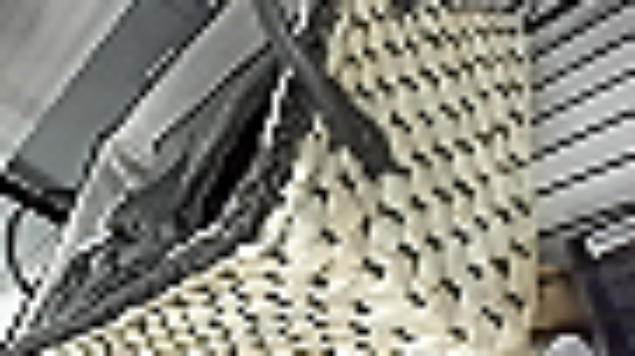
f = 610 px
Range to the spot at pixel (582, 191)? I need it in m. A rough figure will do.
The camera is 0.67 m from the spot at pixel (582, 191).
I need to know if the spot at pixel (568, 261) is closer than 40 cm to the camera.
No.
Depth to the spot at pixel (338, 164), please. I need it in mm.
Around 287 mm.
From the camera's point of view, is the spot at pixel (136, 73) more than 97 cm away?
No.
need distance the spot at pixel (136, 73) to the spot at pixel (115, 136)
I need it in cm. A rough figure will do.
I get 7 cm.
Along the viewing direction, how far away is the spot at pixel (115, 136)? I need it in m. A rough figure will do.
That's 0.61 m.
